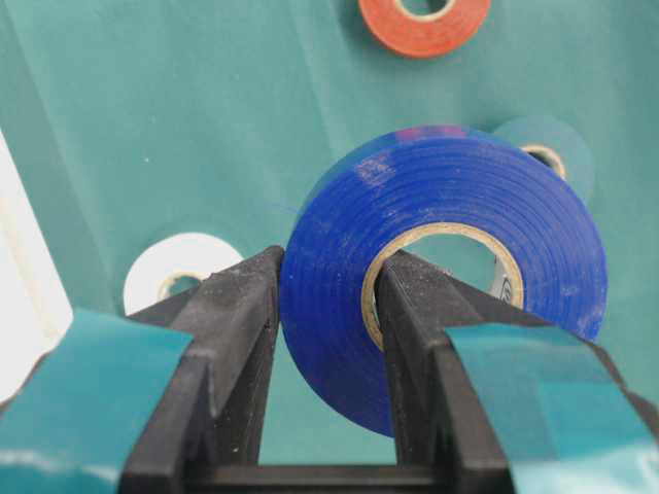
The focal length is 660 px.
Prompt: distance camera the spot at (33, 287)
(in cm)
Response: The spot at (33, 287) sits about 41.1 centimeters away.

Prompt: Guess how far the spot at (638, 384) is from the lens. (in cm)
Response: Its depth is about 8.8 centimeters.

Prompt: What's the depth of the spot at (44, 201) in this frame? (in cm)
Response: Somewhere near 40.1 centimeters.

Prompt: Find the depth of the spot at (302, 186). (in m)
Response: It's 0.397 meters away.

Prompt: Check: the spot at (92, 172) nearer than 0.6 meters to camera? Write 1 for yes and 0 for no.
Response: 1

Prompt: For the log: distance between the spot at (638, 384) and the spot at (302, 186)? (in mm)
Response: Just about 318 millimeters.

